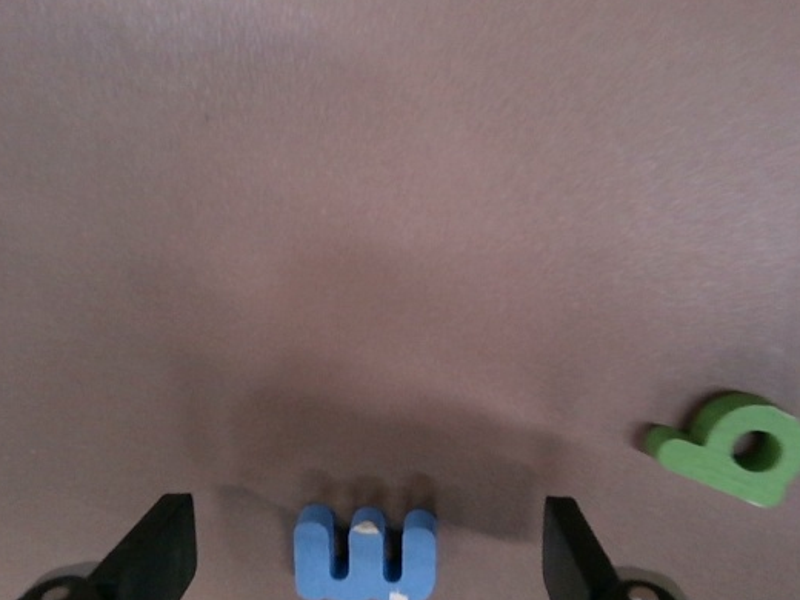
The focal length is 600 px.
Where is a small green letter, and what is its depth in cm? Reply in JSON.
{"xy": [759, 474], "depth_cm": 13.9}
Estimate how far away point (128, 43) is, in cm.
13.1
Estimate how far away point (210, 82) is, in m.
0.132
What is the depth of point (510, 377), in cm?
14.4
